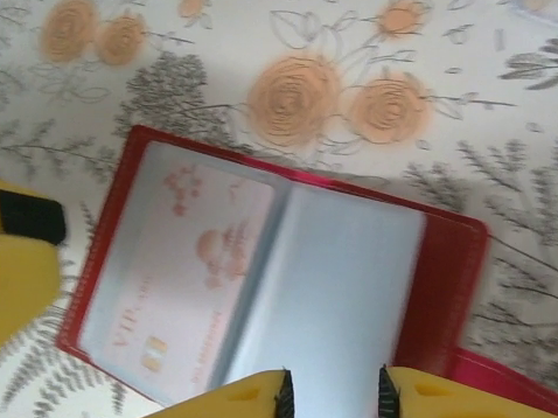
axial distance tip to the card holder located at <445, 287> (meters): 0.059
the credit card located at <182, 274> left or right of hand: left
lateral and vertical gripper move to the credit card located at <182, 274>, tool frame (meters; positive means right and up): (-0.059, -0.025)
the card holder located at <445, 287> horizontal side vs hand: right
